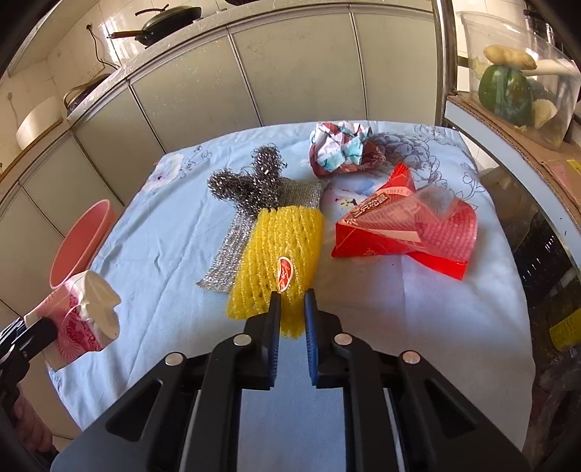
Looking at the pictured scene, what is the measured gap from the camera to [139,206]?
0.933 feet

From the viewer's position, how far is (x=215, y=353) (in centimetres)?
6.8

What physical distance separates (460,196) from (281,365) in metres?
0.20

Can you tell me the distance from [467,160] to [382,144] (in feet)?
0.34

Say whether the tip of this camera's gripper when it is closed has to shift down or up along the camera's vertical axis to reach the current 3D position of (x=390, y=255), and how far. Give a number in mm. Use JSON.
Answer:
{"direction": "up", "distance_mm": 25}

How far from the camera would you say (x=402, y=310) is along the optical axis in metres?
0.12

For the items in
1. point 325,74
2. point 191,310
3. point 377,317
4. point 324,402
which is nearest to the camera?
point 324,402

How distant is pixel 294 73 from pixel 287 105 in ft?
0.40

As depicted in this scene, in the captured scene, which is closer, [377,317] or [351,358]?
[351,358]

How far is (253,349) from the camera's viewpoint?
7.5 centimetres

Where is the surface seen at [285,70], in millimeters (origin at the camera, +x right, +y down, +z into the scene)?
(-18, -549, 576)

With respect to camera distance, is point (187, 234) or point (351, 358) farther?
point (187, 234)

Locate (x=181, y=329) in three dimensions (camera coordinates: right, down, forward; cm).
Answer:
(-8.6, 7.1, 15.0)

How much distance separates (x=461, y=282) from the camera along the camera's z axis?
119mm

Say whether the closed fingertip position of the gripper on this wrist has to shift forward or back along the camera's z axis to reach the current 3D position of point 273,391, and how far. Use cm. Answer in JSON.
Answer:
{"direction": "back", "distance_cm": 1.8}

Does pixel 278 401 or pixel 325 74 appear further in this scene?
pixel 325 74

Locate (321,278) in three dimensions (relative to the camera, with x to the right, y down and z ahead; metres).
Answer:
(0.021, 0.027, 0.153)

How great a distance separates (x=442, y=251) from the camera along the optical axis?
0.12 meters

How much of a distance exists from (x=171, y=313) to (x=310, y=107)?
763mm

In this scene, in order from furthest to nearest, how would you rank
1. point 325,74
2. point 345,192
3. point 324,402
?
point 325,74 → point 345,192 → point 324,402

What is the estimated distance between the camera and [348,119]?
0.73m

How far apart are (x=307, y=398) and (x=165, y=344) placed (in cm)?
11.8

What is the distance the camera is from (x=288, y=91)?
25.01 inches

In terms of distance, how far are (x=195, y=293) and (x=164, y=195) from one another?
18.8 centimetres

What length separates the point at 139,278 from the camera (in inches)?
7.71

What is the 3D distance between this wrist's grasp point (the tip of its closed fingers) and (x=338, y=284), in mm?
37

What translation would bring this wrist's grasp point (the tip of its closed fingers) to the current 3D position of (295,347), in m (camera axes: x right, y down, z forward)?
(0.002, 0.030, -0.002)
